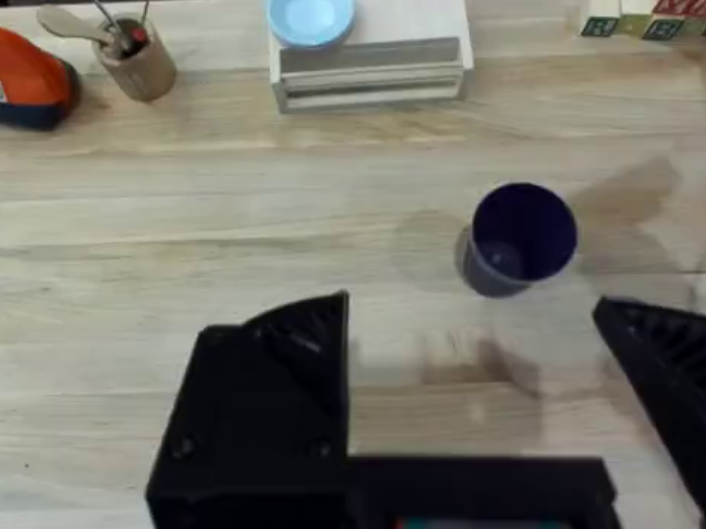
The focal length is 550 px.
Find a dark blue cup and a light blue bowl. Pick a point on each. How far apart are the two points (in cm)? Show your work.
Dark blue cup: at (524, 234), depth ≈ 46.8 cm
Light blue bowl: at (310, 15), depth ≈ 49.7 cm
Gap across the image ≈ 27.2 cm
Depth gap = 49.7 − 46.8 = 2.9 cm
Straight-line distance = √(gap across the image² + depth gap²) = √(27.2² + 2.9²) = 27.4 cm
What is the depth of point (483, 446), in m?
0.456
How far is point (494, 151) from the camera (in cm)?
52.8
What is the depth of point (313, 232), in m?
0.512
